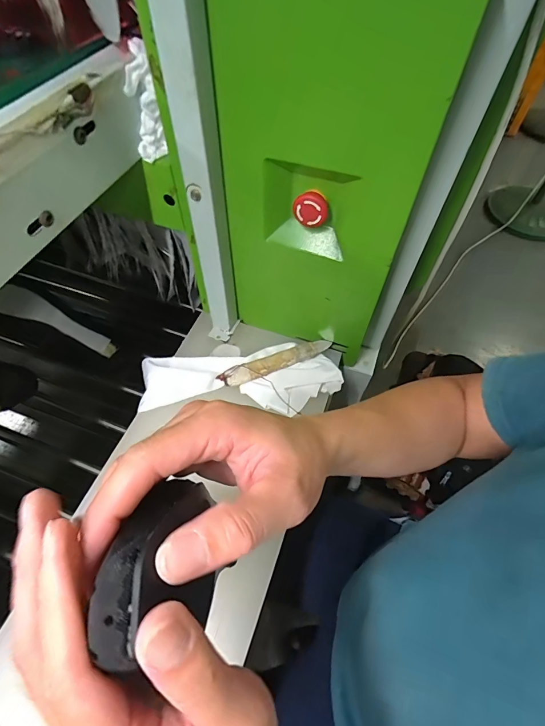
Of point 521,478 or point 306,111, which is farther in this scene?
point 306,111

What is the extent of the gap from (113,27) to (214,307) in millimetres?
308

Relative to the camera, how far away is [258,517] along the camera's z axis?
6.57 inches

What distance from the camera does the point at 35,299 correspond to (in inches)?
22.27

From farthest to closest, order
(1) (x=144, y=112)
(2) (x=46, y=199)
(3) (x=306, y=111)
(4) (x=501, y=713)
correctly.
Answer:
(3) (x=306, y=111) → (1) (x=144, y=112) → (2) (x=46, y=199) → (4) (x=501, y=713)

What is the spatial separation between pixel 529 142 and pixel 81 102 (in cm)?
269.1

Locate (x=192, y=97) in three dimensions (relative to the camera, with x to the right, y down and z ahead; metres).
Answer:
(-0.065, -0.216, 0.295)

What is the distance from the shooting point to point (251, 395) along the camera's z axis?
1.660 feet

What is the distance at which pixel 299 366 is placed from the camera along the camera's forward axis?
0.519 m

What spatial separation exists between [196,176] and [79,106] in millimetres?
107

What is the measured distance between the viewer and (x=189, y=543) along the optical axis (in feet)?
0.511

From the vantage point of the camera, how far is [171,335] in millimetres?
643

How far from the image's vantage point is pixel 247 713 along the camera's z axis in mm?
148

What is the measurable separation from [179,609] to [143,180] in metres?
0.428

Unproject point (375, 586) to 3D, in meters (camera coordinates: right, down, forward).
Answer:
(0.096, 0.210, 0.341)

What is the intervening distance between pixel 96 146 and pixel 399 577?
0.469 m

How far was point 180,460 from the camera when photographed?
7.05 inches

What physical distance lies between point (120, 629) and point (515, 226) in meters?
2.348

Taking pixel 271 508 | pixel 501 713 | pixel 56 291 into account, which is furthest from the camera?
pixel 56 291

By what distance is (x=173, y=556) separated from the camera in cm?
15.2

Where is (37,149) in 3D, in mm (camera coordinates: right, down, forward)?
(-181, -164, 281)

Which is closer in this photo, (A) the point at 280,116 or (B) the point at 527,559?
(B) the point at 527,559

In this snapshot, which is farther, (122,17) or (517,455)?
(122,17)
